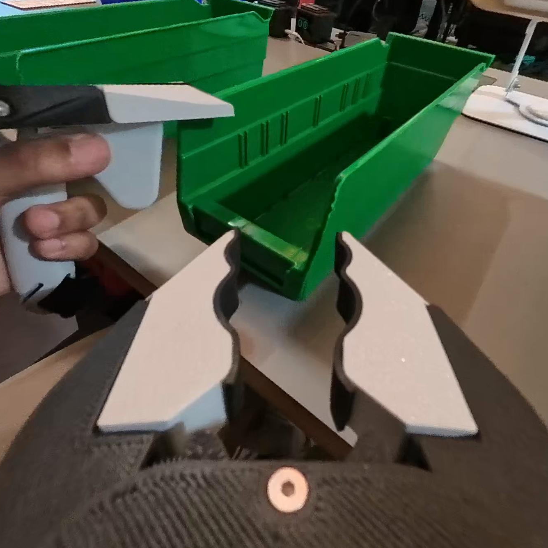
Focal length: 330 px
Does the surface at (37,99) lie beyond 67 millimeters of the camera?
Yes
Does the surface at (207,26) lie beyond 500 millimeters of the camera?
No
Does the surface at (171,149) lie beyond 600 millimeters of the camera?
No
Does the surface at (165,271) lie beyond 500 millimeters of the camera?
No
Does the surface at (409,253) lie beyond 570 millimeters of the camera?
No
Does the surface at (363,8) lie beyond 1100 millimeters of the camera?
Yes
